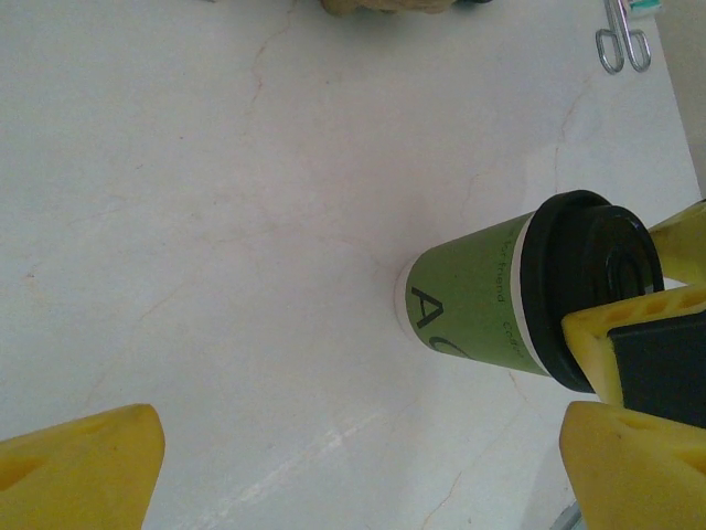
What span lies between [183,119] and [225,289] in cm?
8.6

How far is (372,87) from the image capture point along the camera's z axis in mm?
276

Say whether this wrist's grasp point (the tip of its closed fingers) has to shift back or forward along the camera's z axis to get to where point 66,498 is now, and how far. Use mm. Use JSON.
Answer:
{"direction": "back", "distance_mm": 28}

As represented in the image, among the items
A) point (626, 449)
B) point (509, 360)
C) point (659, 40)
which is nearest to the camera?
point (626, 449)

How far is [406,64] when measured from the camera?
0.967 ft

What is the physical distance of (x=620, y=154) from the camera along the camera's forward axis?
44.3cm

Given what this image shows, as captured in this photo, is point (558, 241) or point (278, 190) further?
point (278, 190)

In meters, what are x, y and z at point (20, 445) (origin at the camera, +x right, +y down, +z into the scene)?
(-0.057, 0.031, 0.073)

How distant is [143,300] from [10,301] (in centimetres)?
4.8

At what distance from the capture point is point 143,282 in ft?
0.635

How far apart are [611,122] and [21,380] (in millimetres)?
516

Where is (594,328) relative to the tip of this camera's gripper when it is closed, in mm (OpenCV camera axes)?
(80, -13, 53)

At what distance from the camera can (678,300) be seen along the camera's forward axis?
131mm

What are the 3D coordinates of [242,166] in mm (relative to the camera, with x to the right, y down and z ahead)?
(-58, -51, 224)

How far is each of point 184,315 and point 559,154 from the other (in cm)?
34.0

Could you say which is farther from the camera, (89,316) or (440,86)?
(440,86)

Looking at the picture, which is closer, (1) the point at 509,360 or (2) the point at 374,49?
(1) the point at 509,360

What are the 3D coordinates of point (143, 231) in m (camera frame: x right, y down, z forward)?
(-0.095, -0.015, 0.196)

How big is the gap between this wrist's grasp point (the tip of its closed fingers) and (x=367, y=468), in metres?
0.171

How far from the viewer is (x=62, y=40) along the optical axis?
18.7 cm

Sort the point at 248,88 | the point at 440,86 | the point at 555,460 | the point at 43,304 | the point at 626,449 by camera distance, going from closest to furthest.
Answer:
the point at 626,449 → the point at 43,304 → the point at 248,88 → the point at 440,86 → the point at 555,460

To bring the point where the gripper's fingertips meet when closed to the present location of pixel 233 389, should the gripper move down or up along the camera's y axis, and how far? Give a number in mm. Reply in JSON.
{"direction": "down", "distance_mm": 25}

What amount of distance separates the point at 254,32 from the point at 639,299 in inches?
8.84

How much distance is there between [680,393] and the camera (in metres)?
0.122

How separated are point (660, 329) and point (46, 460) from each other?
14.5 centimetres

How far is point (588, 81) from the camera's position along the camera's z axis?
1.395 feet

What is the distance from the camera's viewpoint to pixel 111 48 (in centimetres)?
19.7
